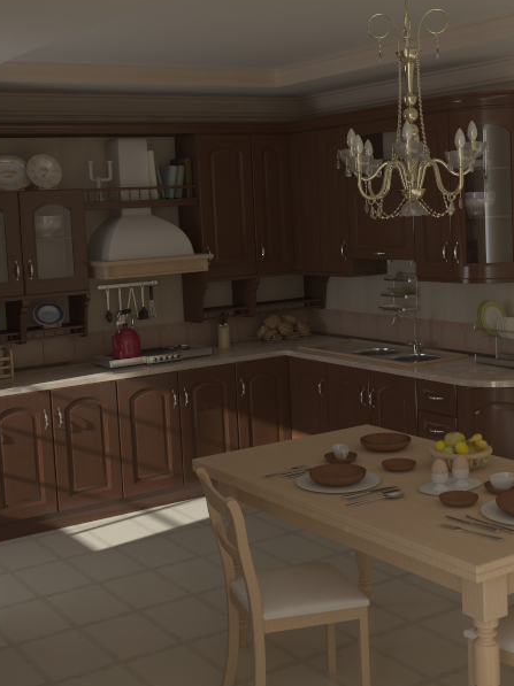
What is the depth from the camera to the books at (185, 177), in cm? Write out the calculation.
Edges: (180, 157), (185, 197)
Physical span across the line of sight ≈ 26.1 cm
Apparent span = √((185 − 180)² + (197 − 157)²) = 40 px
Focal length ≈ 1020 px
Depth = focal length × physical span / apparent span = 1020 × 26.1 / 40 = 665.5 cm
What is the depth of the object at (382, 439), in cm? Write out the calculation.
Edges: (360, 439), (409, 441)
Physical span across the line of sight ≈ 19.8 cm
Apparent span = √((409 − 360)² + (441 − 439)²) = 49 px
Depth = focal length × physical span / apparent span = 1020 × 19.8 / 49 = 412.2 cm
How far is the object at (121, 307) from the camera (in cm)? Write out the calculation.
Edges: (121, 286), (119, 327)
Physical span across the line of sight ≈ 25.9 cm
Apparent span = √((121 − 119)² + (327 − 286)²) = 41 px
Depth = focal length × physical span / apparent span = 1020 × 25.9 / 41 = 644.3 cm
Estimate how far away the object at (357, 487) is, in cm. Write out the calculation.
Edges: (295, 483), (380, 481)
Physical span across the line of sight ≈ 30.1 cm
Apparent span = √((380 − 295)² + (483 − 481)²) = 85 px
Depth = focal length × physical span / apparent span = 1020 × 30.1 / 85 = 361.2 cm
